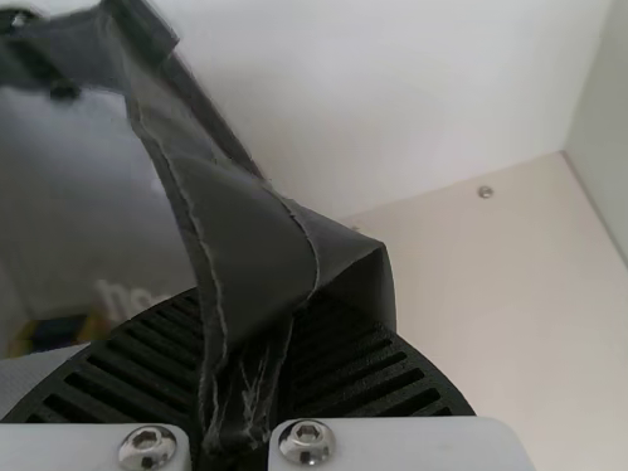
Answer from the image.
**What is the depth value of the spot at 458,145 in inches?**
About 18.7 inches

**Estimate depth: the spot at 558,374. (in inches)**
About 16.4 inches

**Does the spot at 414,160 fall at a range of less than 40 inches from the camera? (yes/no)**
Yes

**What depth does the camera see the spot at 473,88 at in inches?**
About 16.4 inches

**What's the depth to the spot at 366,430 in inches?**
About 2.7 inches

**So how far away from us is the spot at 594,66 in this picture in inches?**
About 16.3 inches

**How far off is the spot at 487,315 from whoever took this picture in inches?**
About 17.9 inches

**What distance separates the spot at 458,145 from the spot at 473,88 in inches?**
About 2.8 inches

